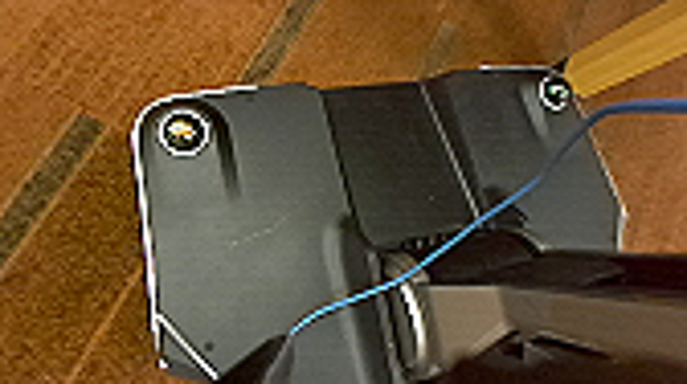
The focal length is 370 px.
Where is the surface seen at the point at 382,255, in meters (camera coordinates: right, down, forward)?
(0.043, 0.069, 0.406)

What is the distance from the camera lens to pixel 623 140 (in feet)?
3.569

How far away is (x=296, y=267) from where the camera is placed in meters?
0.411

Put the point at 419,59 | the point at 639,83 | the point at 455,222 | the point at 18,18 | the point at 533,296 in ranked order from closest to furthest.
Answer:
1. the point at 533,296
2. the point at 455,222
3. the point at 18,18
4. the point at 419,59
5. the point at 639,83

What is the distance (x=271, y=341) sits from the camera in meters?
0.124

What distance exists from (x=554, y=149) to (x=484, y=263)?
0.953 ft

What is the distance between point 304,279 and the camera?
407mm

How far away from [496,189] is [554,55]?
74.5cm

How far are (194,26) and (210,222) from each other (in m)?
0.513

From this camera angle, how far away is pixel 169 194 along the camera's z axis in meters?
0.405

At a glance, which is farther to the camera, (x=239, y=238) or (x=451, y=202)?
(x=451, y=202)

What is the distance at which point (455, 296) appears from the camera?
313 millimetres

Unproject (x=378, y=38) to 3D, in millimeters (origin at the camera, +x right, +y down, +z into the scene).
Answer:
(81, -358, 864)

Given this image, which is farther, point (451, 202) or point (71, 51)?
point (71, 51)

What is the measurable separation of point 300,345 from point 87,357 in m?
0.443

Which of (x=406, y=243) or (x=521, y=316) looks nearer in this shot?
(x=521, y=316)

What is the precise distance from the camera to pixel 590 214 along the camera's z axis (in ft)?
1.806

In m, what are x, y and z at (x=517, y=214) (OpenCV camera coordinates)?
(0.239, 0.031, 0.510)

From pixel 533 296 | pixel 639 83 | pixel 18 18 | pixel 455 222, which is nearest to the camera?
pixel 533 296

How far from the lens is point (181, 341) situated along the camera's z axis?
0.378 meters

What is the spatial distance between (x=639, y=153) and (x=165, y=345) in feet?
4.317

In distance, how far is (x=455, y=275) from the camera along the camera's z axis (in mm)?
358

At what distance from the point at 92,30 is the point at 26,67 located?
0.409ft
